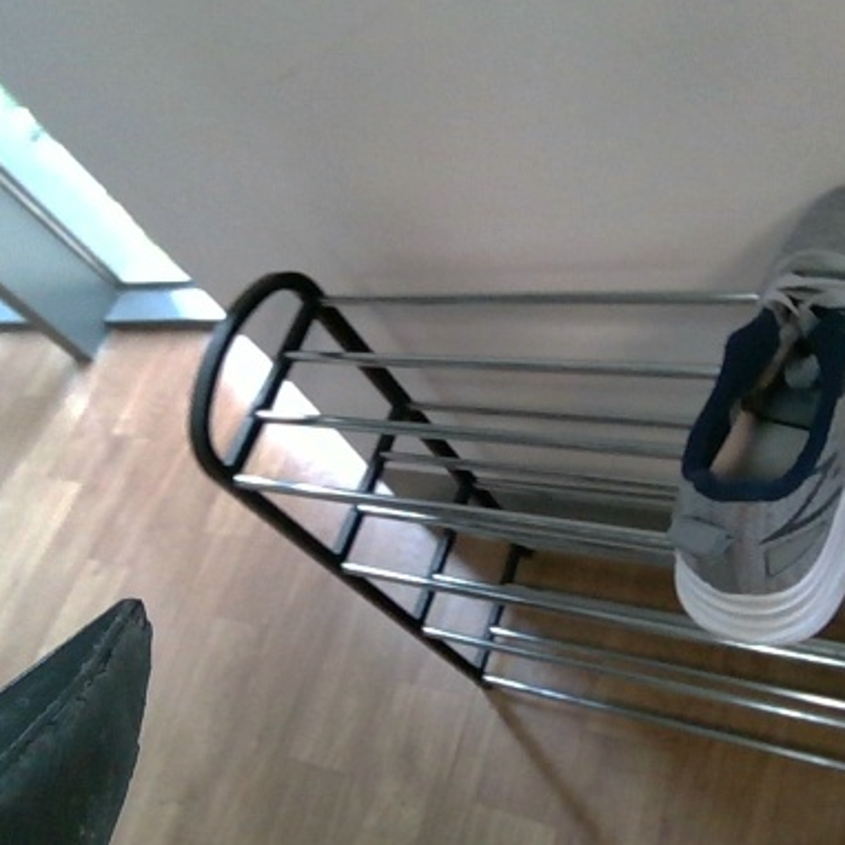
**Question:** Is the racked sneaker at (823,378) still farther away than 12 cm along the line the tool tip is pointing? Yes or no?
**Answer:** yes

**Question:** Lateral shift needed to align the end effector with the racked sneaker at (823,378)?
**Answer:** The TCP must translate sideways to align with the racked sneaker at (823,378), by 15.5 cm right.

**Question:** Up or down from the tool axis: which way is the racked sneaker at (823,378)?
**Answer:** In the end effector's frame, pointing straight at the racked sneaker at (823,378) requires the gripper to move down.

